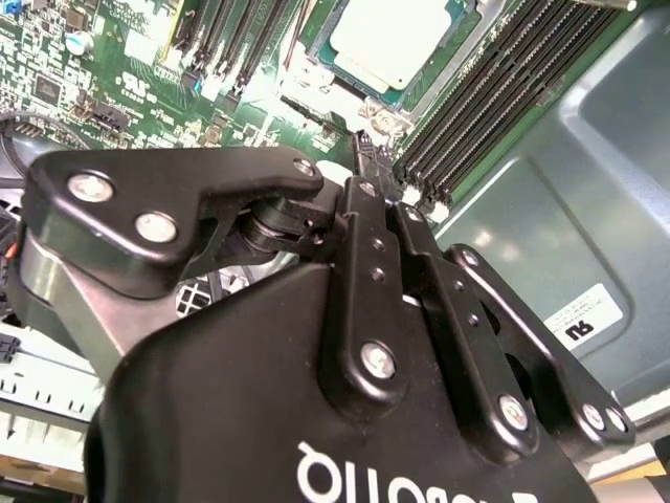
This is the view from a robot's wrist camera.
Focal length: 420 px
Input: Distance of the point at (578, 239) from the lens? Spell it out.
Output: sixteen centimetres
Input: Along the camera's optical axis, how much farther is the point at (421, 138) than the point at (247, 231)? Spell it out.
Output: ten centimetres
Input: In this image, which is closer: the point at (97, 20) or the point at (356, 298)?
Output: the point at (356, 298)
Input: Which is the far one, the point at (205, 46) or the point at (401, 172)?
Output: the point at (401, 172)
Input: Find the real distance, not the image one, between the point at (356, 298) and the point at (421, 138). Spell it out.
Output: sixteen centimetres
